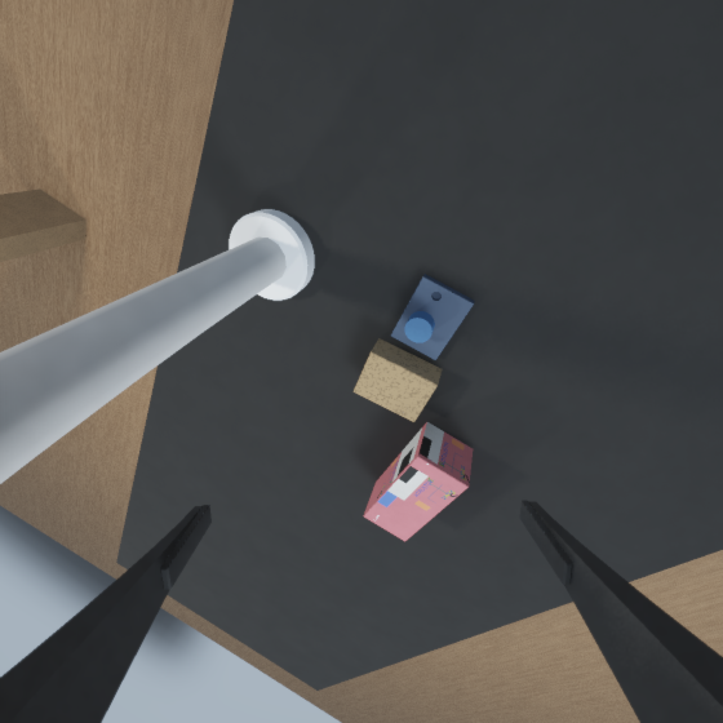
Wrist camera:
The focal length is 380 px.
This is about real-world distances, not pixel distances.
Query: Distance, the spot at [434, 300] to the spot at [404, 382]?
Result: About 9.0 cm.
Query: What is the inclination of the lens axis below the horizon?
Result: About 53°.
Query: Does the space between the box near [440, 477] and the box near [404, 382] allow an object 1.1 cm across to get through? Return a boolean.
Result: True
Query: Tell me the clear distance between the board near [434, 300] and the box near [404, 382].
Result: About 1.1 cm.
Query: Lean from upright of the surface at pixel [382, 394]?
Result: About 90°.
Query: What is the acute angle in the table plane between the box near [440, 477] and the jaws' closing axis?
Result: About 64°.
